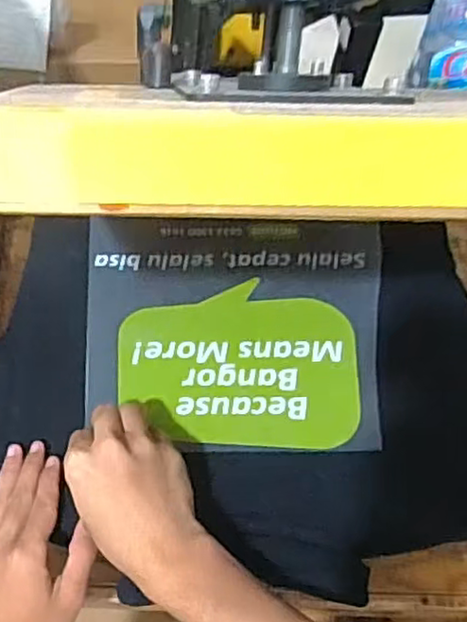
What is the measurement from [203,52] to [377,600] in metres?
0.57

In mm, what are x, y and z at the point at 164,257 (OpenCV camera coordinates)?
(-66, -42, 623)

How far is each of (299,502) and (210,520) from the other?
0.234 feet

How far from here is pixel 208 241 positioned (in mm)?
639

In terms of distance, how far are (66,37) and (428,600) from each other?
694mm

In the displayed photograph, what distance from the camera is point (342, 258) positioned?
0.64 meters

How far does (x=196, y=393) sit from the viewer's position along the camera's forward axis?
542 millimetres

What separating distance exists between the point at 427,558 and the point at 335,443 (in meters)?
0.18

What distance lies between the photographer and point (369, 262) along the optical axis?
25.40 inches

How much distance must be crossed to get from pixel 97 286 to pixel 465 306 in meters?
0.34

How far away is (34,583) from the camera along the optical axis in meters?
0.40

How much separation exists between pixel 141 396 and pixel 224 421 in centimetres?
7.2

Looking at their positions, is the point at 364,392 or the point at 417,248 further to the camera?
the point at 417,248

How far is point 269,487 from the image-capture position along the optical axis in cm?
50.0

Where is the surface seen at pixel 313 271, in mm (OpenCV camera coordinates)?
(69, -26, 634)

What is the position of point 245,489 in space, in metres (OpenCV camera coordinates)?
(0.011, 0.141, 0.498)

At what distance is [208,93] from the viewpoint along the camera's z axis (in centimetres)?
42.8

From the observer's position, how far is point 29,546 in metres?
0.41

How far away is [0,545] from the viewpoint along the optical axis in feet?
1.36
